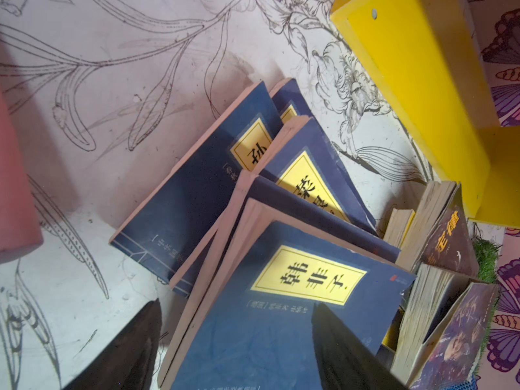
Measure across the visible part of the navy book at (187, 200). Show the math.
Real size ≈ 12.8 cm
Edges: (137, 262), (270, 98)
Size in the image = √((270 − 137)² + (262 − 98)²) = 211 px
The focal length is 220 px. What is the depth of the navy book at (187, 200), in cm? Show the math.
Distance from the camera = focal length × real size / size in the image = 220 × 12.8 / 211 = 13.3 cm
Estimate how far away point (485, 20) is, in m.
0.397
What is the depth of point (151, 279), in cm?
14.9
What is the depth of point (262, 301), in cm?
12.5
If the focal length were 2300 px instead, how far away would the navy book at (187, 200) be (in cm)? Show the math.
Distance from the camera = focal length × real size / size in the image = 2300 × 12.8 / 211 = 139.5 cm
